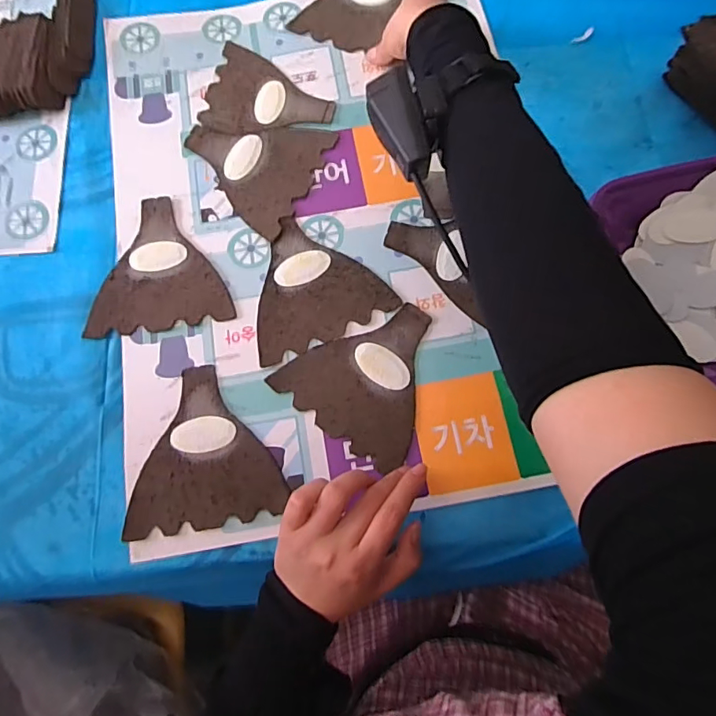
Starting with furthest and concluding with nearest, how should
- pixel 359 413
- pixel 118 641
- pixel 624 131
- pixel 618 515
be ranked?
1. pixel 118 641
2. pixel 624 131
3. pixel 359 413
4. pixel 618 515

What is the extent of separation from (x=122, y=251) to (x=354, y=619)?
1.412ft

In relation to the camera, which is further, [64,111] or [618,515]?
[64,111]

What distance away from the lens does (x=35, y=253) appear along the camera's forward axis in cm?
43.4

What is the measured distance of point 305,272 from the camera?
42.0 cm

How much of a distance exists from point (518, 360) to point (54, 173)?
45.5cm

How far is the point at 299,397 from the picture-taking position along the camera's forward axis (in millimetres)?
392

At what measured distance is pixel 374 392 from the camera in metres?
0.389

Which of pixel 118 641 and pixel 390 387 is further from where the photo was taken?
pixel 118 641

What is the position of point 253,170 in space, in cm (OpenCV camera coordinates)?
(-9.7, -17.5, 45.1)

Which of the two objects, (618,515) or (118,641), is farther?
(118,641)

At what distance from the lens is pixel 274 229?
17.09 inches

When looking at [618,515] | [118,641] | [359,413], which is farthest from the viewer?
[118,641]

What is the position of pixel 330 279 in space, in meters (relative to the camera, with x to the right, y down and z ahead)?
(-0.024, -0.068, 0.419)

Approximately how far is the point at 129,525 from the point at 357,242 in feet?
0.963

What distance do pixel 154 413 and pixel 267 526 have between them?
0.422 ft

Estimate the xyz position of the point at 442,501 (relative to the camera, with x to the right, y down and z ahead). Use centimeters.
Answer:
(6.5, 11.0, 37.0)

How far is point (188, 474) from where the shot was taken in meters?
0.376

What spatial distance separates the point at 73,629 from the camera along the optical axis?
1.907ft

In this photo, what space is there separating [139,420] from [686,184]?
1.607 feet

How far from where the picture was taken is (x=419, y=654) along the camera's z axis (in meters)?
0.483

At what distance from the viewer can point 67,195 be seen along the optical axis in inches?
17.80

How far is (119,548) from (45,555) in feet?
0.186
